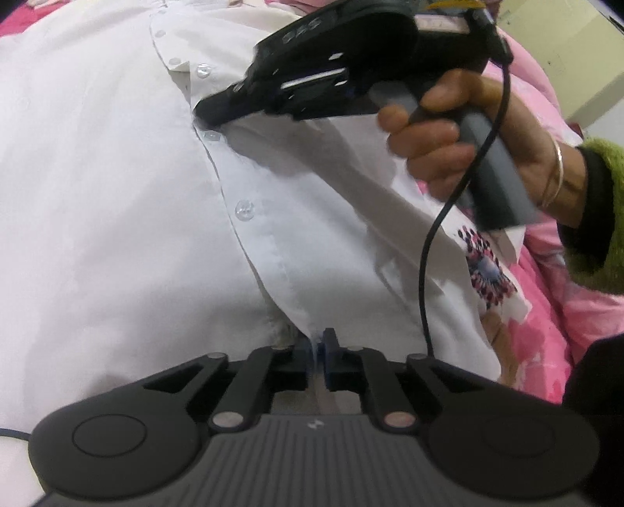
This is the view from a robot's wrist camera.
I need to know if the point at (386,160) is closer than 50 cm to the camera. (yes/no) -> yes
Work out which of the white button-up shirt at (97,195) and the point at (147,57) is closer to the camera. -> white button-up shirt at (97,195)
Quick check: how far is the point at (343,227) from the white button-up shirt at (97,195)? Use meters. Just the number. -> 0.154
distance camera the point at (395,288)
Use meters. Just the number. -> 0.193
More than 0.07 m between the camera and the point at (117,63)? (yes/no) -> yes
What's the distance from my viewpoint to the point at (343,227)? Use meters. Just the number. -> 0.193
